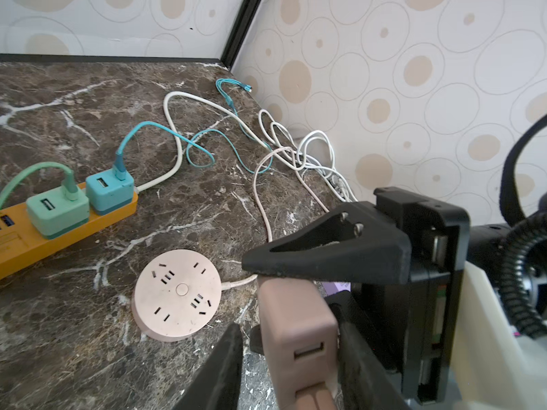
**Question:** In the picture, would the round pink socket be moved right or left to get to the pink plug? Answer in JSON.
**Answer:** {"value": "right"}

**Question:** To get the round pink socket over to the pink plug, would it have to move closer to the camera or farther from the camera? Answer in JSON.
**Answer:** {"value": "closer"}

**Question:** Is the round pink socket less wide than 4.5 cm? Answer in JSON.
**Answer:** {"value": false}

